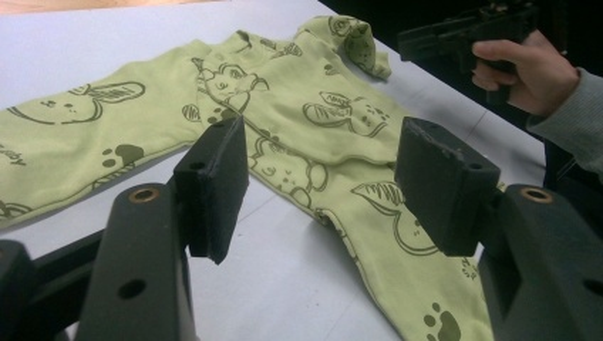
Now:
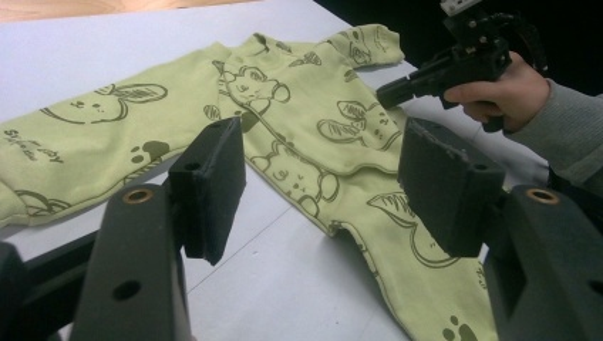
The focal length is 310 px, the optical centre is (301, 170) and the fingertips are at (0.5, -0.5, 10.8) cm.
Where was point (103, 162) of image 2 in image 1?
[70, 165]
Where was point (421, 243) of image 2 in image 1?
[404, 231]
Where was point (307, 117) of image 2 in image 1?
[290, 109]
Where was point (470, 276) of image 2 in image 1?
[453, 264]
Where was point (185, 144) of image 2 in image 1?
[162, 148]
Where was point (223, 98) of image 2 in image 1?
[202, 96]
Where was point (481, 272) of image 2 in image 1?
[468, 263]
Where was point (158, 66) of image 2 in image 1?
[135, 63]
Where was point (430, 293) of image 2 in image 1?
[412, 280]
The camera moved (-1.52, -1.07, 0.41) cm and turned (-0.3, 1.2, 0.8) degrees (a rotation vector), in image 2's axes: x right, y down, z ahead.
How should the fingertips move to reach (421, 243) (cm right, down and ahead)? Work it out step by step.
Match in image 1: (404, 231)
Lens distortion: small
Corrected for the turn = (404, 231) rotated by (0.3, -1.2, -0.8) degrees = (398, 228)
Shift in x = 398 - 421 = -23 px
Pixels from centre = 398 - 301 = 97 px
Depth = (focal length * move right - pixels from centre * move ahead) / shift = (310 * (-1.52) - 97 * 0.41) / (-23) = (-471.2 - 39.77) / (-23) = -510.97 / (-23) = 22.2 cm
Right of the camera = (x - centre x) * depth / focal length = (421 - 301) * 22.2 / 310 = 8.6 cm
Down from the camera = (y - centre y) * depth / focal length = (243 - 170) * 22.2 / 310 = 5.2 cm
Offset = (right, down, depth) - fingertips = (8.6, 5.2, 22.2) - (0.5, -0.5, 10.8) = (8.1, 5.7, 11.4) cm
Would closing now pinch that exact spot? no
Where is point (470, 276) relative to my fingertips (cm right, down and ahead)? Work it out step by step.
Match in image 1: (453, 264)
Lens distortion: small
Corrected for the turn = (453, 264) rotated by (0.3, -1.2, -0.8) degrees = (446, 259)
Shift in x = 446 - 470 = -24 px
Pixels from centre = 446 - 301 = 145 px
Depth = (focal length * move right - pixels from centre * move ahead) / shift = (310 * (-1.52) - 145 * 0.41) / (-24) = (-471.2 - 59.45) / (-24) = -530.65 / (-24) = 22.1 cm
Right of the camera: about 12.2 cm
Down from the camera: about 7.6 cm
Offset = (right, down, depth) - fingertips = (12.2, 7.6, 22.1) - (0.5, -0.5, 10.8) = (11.7, 8.1, 11.3) cm
Would closing now pinch that exact spot? no
